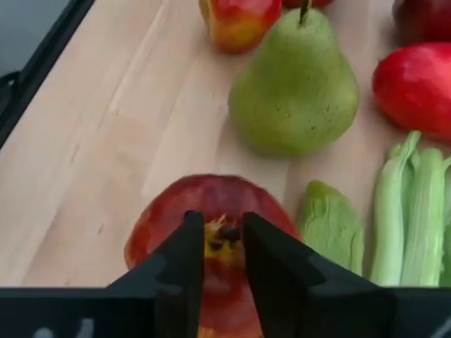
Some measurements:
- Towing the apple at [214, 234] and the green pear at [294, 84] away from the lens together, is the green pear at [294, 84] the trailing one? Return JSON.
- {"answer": "no"}
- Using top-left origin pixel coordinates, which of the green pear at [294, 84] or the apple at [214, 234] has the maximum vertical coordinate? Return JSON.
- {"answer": "the apple"}
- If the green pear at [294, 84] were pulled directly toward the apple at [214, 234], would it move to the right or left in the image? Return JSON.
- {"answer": "left"}
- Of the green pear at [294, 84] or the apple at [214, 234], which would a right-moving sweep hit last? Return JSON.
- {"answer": "the green pear"}
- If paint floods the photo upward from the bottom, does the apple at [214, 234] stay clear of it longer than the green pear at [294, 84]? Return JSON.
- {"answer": "no"}
